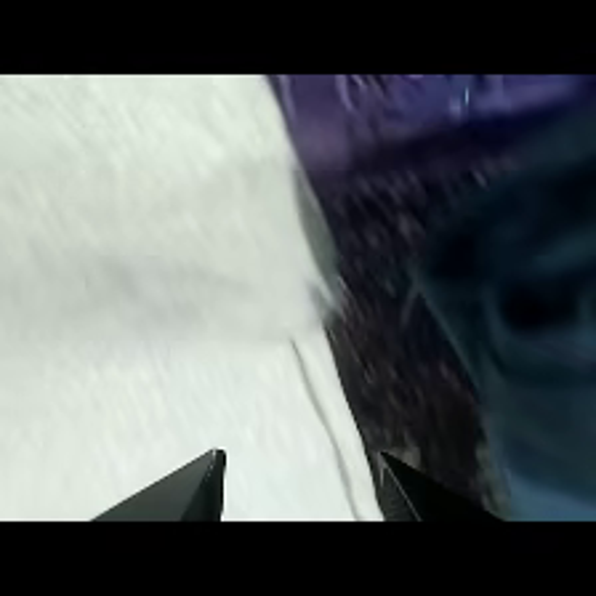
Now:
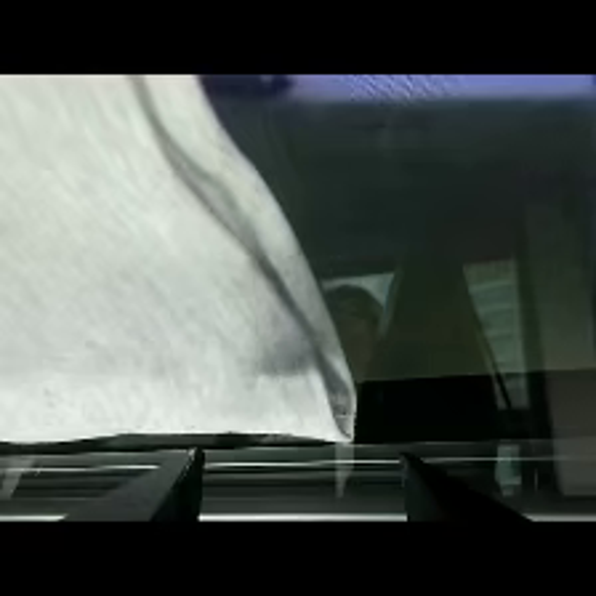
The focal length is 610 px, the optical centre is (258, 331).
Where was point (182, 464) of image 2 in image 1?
on the gripper
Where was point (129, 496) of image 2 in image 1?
on the gripper
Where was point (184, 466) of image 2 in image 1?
on the gripper
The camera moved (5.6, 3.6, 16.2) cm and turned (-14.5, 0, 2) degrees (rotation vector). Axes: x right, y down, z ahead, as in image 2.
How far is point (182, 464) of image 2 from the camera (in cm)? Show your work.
Match in image 1: it moves with the camera, so can't triangulate
Depth ≈ 17.6 cm
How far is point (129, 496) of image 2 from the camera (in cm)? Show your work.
Match in image 1: it moves with the camera, so can't triangulate
Depth ≈ 14.7 cm
